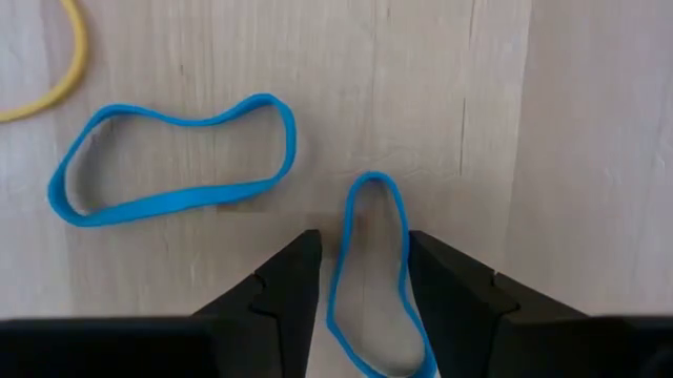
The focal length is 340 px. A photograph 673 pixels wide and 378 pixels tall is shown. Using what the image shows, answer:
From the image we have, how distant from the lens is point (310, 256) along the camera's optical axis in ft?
0.28

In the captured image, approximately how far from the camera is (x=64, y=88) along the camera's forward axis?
0.297 ft

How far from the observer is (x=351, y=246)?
0.10 metres

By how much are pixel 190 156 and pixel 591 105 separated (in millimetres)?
118

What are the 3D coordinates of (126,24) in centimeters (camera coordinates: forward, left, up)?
(8.9, 5.5, 4.3)

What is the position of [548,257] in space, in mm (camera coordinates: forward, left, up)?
(109, -68, -23)

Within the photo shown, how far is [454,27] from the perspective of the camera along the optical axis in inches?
3.71

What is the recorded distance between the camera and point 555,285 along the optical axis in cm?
11.1

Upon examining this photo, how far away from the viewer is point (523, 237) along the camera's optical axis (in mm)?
107

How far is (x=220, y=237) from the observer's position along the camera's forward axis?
101mm

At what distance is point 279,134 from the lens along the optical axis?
3.81 inches

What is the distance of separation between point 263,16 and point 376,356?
109 mm

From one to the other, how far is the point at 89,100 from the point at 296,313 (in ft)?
0.26

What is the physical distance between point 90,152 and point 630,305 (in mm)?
176
